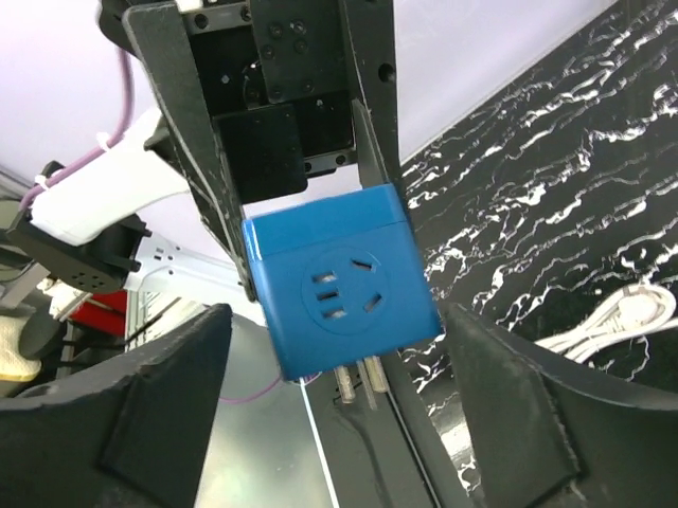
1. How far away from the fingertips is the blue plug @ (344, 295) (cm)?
1.0 cm
